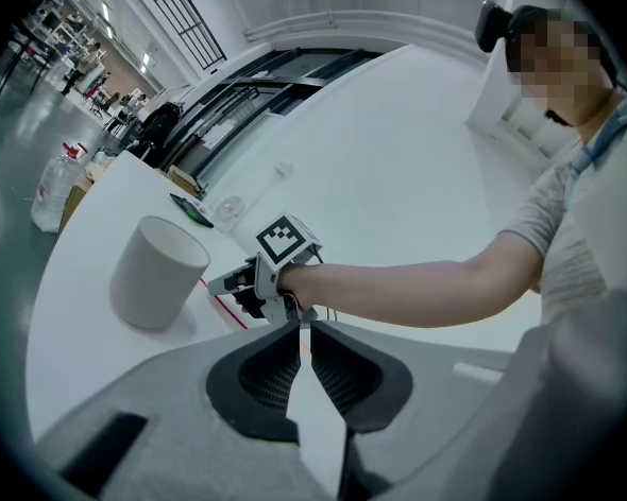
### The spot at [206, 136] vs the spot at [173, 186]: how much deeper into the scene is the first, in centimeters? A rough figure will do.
110

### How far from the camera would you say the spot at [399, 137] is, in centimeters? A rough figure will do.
80

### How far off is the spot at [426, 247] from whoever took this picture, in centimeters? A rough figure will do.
66

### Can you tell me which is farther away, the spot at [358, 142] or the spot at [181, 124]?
spot at [181, 124]

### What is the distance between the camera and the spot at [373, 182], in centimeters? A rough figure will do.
77

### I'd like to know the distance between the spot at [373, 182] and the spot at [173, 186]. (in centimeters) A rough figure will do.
106

